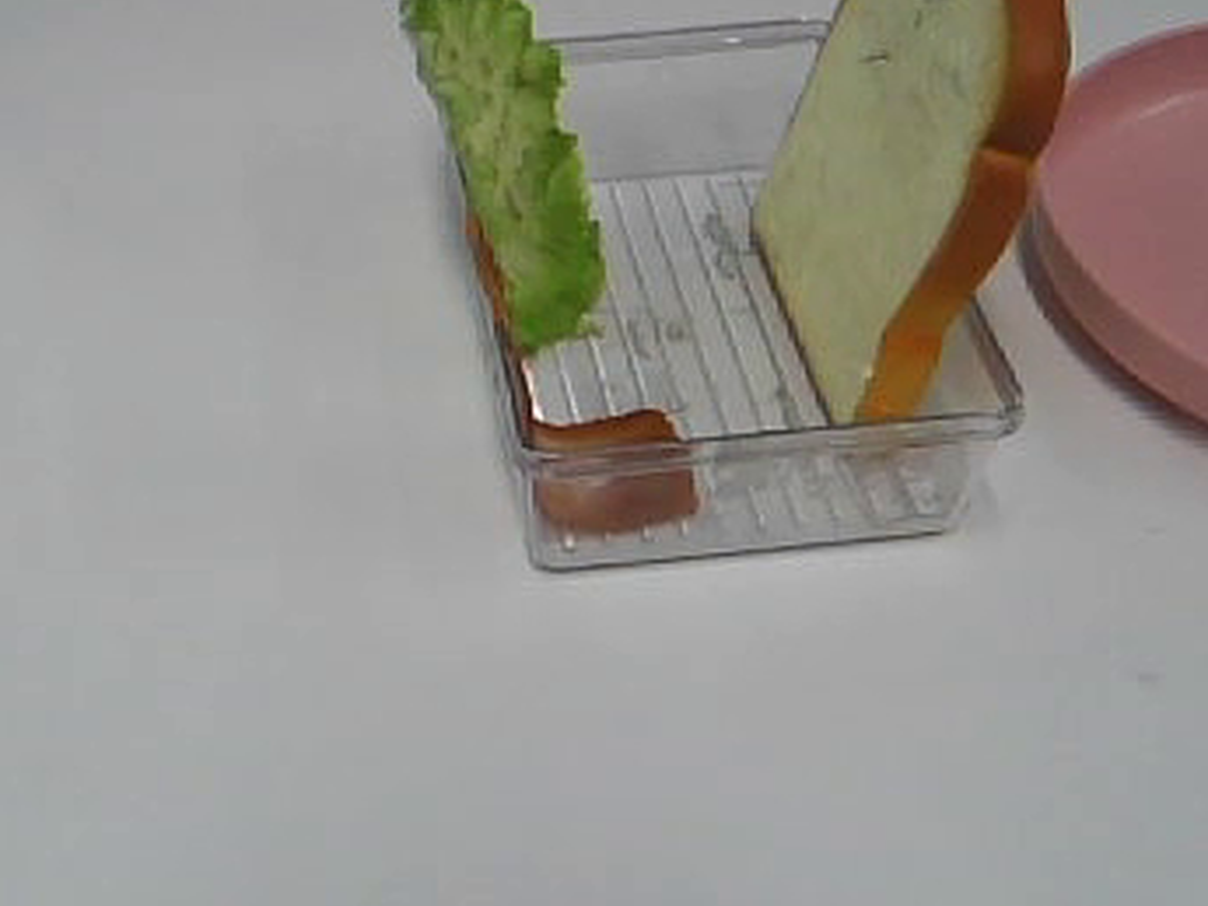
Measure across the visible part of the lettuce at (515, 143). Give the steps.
Actual span ≈ 3.2 cm
Edge pixels: (459, 164), (561, 128)
Span in pixels = sqrt((561 - 459)^2 + (164 - 128)^2) = 108 px
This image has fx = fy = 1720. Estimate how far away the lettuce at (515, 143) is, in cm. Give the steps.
Depth = focal length * actual span / span in pixels = 1720 * 3.2 / 108 = 51.0 cm
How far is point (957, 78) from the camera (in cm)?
43.9
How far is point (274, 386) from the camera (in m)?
0.52
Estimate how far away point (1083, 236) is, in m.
0.55
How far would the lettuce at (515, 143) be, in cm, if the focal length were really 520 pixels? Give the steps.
Depth = focal length * actual span / span in pixels = 520 * 3.2 / 108 = 15.4 cm
